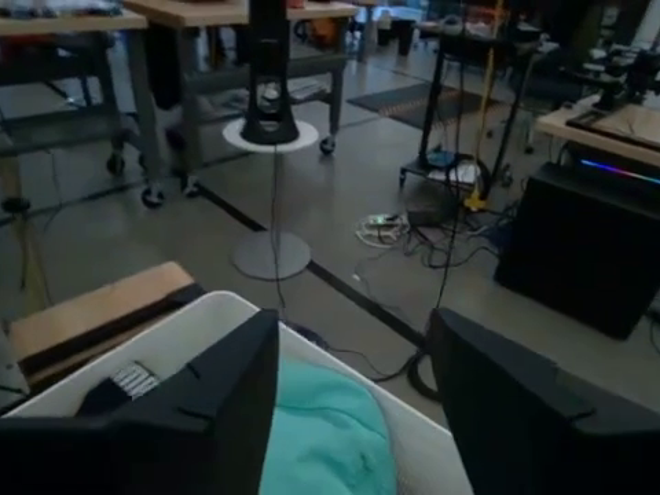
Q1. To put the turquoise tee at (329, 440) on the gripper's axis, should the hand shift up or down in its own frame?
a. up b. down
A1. b. down

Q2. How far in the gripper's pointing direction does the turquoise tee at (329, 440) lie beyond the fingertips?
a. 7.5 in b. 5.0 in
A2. a. 7.5 in

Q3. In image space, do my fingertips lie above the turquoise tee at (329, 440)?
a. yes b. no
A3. a. yes

